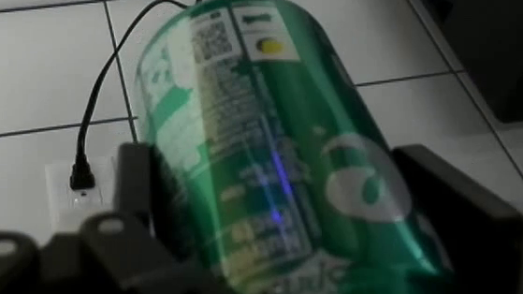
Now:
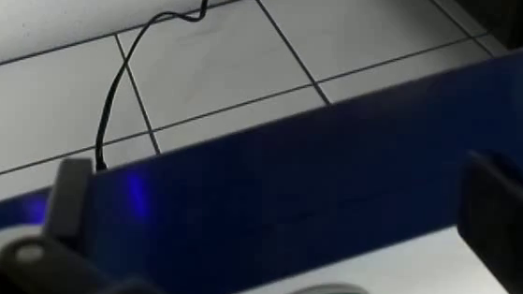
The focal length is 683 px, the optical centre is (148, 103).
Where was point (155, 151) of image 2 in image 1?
[133, 139]
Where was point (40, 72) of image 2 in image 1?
[23, 31]
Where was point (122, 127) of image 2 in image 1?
[106, 109]
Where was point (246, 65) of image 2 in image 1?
hidden
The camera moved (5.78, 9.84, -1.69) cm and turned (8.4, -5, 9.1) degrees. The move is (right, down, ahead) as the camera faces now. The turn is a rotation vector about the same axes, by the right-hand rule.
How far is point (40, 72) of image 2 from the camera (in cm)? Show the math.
In image 1: (23, 31)
Lens distortion: small
Without the rotation = (23, 31) rotated by (-8.4, 5, -9.1) degrees = (82, 147)
Parallax in y = 147 - 72 = 75 px
Pixels from centre = 147 - 103 = 44 px
Depth = (focal length · move down - pixels from centre · move ahead) / parallax = (683 · 9.84 - 44 · (-1.69)) / 75 = (6720.72 - (-74.36)) / 75 = 6795.08 / 75 = 90.6 cm
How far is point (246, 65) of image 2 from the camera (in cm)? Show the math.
In image 1: hidden, so can't triangulate
Depth ≈ 85.1 cm
